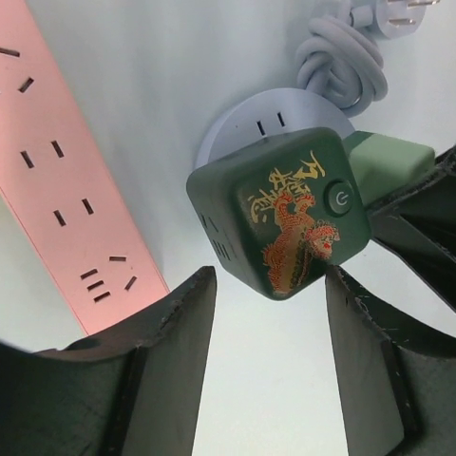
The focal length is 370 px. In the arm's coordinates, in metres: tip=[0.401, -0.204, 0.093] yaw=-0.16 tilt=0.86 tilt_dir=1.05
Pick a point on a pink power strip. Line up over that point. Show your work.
Pink power strip: at (28, 135)
Where the gripper would land: (269, 275)
Error right in the image ≈ -0.090 m
Error up in the image ≈ 0.058 m
Image right, in the arm's axes = (cos(yaw), sin(yaw)) = (cos(-0.16), sin(-0.16)) = (0.987, -0.159)
Image up, in the arm's axes = (-sin(yaw), cos(yaw)) = (0.159, 0.987)
Move = error right × image right + error up × image up = -0.090 × (0.987, -0.159) + 0.058 × (0.159, 0.987) = (-0.080, 0.072) m
New position = tip + move = (0.401, -0.204) + (-0.080, 0.072) = (0.321, -0.132) m
Distance to move = √((-0.080)² + 0.072²) = 0.108 m
Lined up to begin with (within 0.02 m)? 0.108 ≥ 0.02, so no
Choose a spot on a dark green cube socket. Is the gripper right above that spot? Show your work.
Dark green cube socket: at (277, 206)
Where the gripper would land: (269, 275)
Error right in the image ≈ -0.001 m
Error up in the image ≈ 0.028 m
Image right, in the arm's axes = (cos(yaw), sin(yaw)) = (cos(-0.16), sin(-0.16)) = (0.987, -0.159)
Image up, in the arm's axes = (-sin(yaw), cos(yaw)) = (0.159, 0.987)
Move = error right × image right + error up × image up = -0.001 × (0.987, -0.159) + 0.028 × (0.159, 0.987) = (0.003, 0.028) m
New position = tip + move = (0.401, -0.204) + (0.003, 0.028) = (0.404, -0.176) m
Distance to move = √(0.003² + 0.028²) = 0.028 m
Lined up (within 0.02 m)? 0.028 ≥ 0.02, so no
